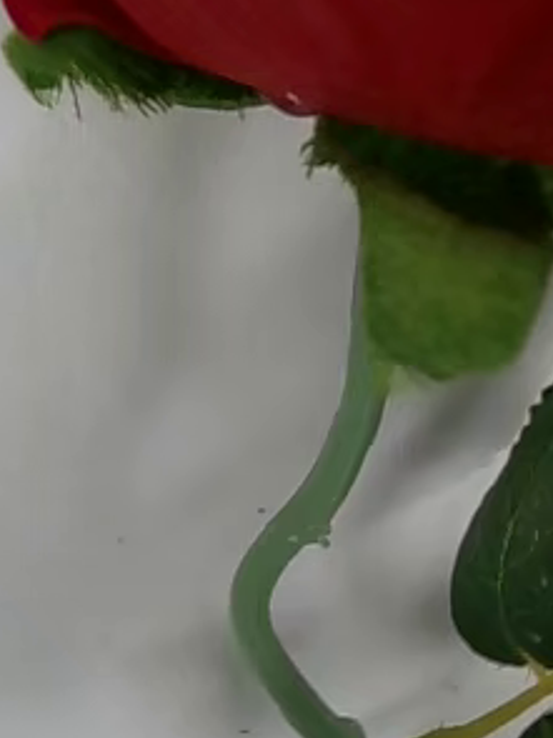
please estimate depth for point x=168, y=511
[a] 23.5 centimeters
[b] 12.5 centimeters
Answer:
b
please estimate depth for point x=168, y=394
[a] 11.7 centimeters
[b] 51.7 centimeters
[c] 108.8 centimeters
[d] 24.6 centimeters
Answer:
a
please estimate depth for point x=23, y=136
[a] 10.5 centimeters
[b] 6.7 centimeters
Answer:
a
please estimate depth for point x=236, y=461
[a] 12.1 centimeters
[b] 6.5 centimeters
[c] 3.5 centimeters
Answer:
a
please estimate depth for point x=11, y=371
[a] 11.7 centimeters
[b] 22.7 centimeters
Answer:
a
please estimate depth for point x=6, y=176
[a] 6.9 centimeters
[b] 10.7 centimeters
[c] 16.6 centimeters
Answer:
b
